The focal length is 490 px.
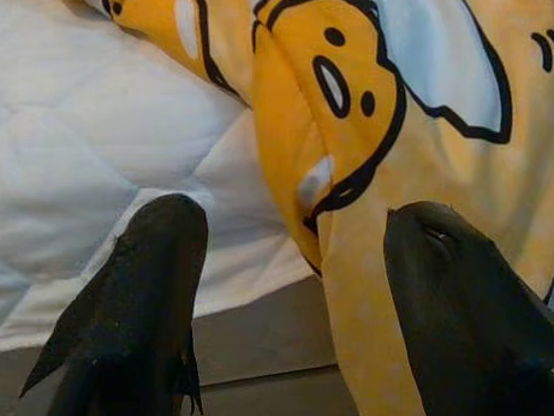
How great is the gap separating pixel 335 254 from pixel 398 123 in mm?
79

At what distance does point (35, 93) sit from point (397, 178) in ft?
0.880

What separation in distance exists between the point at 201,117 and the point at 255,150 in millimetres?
45

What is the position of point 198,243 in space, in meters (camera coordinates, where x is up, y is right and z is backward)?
(-0.007, -0.016, -0.100)

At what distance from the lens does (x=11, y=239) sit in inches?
13.19

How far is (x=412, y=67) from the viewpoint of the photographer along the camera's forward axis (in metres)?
0.254

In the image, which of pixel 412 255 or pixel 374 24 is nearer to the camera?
pixel 412 255

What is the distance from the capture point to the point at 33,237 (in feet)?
1.097

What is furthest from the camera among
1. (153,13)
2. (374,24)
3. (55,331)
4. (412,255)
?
(153,13)

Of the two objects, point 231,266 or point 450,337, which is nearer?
point 450,337

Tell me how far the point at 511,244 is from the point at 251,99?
0.534 ft

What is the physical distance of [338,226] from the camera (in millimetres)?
264

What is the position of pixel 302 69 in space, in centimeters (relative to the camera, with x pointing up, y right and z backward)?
(7.3, 1.3, -25.4)

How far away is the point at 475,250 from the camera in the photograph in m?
0.079

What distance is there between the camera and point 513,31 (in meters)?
0.268

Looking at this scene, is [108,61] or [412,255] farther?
[108,61]

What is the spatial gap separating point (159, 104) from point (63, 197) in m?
0.092

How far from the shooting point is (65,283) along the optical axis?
1.148 feet

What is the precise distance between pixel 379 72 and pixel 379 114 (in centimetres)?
2.1

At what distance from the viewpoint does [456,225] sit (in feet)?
0.283

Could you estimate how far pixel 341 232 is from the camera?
265 mm

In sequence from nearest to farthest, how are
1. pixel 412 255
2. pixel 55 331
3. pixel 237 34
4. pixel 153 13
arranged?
pixel 55 331, pixel 412 255, pixel 237 34, pixel 153 13

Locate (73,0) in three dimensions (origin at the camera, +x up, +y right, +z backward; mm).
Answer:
(176, -172, -395)
